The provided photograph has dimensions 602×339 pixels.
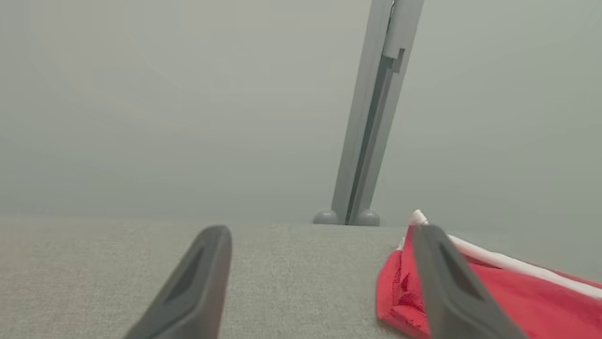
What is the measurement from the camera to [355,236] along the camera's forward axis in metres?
0.404

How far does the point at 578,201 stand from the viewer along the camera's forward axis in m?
0.816

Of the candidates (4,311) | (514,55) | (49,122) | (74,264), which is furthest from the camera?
(514,55)

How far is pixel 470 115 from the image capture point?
717mm

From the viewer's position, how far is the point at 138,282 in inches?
11.81

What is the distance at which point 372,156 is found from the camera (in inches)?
28.32

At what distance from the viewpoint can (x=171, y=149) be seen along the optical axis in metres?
0.650

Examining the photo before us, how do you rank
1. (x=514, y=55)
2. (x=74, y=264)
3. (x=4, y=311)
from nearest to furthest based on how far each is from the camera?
(x=4, y=311) → (x=74, y=264) → (x=514, y=55)

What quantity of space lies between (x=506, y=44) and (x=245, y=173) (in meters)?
0.435

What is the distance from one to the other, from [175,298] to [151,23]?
22.34 inches

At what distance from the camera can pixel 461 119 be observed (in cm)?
71.8

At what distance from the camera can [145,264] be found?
1.059 ft

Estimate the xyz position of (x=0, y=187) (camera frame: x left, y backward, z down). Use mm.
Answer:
(397, -623, 24)

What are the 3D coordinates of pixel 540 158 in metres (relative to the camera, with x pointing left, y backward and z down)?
(-0.413, -0.767, -0.019)

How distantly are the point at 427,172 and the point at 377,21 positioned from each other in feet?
0.833

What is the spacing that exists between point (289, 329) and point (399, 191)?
516mm

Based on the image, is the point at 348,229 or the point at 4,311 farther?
the point at 348,229

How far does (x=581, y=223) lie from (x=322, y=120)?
0.558 m

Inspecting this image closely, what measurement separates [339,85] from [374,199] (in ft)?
0.666

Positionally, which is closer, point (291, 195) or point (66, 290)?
point (66, 290)

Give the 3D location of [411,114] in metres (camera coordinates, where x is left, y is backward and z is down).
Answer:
(-0.170, -0.702, -0.084)

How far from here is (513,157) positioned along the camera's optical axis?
75.7 centimetres
